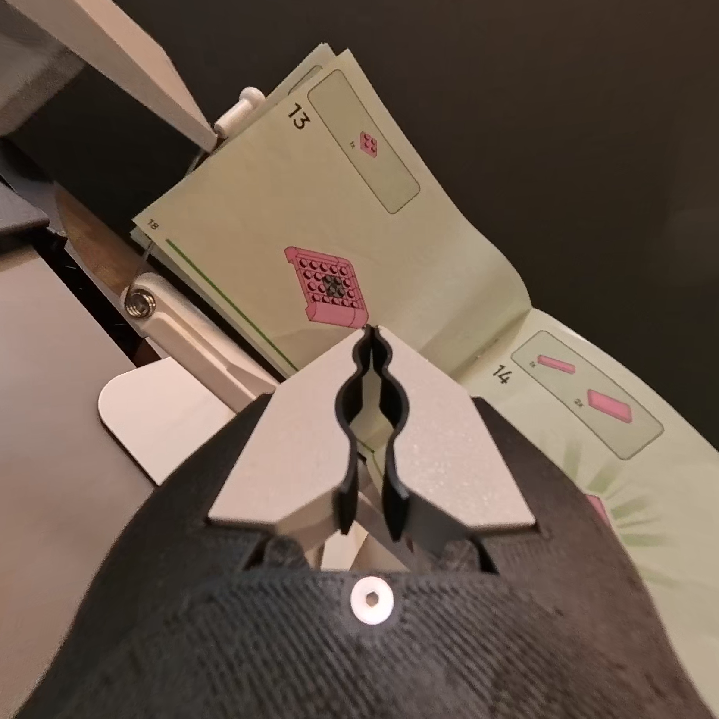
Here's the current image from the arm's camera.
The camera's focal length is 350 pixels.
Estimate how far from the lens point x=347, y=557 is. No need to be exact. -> It's roughly 288 millimetres from the lens.
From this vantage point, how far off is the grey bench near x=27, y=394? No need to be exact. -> About 219 millimetres.
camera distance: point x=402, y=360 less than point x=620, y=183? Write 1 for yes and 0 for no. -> 1
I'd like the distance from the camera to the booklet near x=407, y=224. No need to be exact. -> The depth is 142 millimetres.
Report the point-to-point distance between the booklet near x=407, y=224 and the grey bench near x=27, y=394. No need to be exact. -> Close to 246 millimetres.
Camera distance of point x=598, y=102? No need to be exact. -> It's roughly 132 millimetres from the lens.
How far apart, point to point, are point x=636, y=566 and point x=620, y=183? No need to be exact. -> 142 millimetres
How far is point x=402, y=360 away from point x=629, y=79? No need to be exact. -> They're about 142 millimetres apart.
